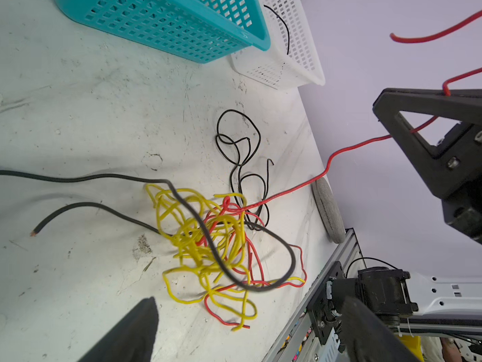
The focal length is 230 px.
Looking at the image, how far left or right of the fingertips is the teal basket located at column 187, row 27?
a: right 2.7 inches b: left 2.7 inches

b

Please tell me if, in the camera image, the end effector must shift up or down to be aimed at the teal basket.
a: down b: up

b

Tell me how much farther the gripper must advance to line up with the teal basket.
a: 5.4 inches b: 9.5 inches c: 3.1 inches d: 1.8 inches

b

